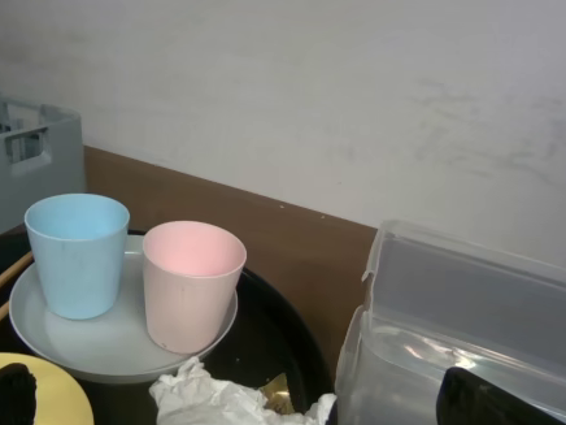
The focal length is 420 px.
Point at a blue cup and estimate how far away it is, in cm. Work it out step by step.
Pixel: (77, 221)
Endpoints: (77, 194), (77, 319)
Apparent size = 319 - 194 = 125 px
True size ≈ 10.3 cm
Depth = focal length · true size / apparent size = 420 · 10.3 / 125 = 34.6 cm
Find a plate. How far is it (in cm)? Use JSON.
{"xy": [103, 346], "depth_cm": 32.9}
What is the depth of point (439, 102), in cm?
51.9
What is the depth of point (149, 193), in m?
0.61
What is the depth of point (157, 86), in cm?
64.7
